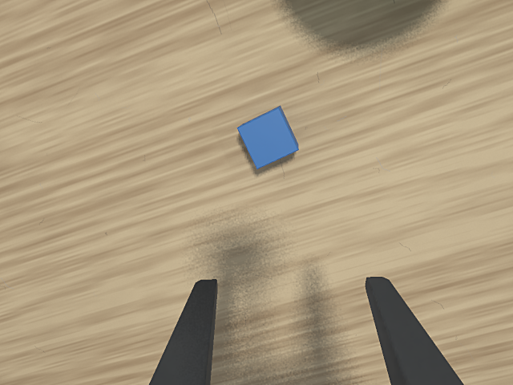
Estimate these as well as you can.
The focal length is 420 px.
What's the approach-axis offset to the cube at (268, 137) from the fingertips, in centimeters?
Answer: 10.4 centimeters
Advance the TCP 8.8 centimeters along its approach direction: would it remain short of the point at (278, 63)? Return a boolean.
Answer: True
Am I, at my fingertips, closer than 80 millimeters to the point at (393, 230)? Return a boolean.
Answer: False
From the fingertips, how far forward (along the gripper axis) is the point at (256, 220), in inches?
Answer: 4.3 inches
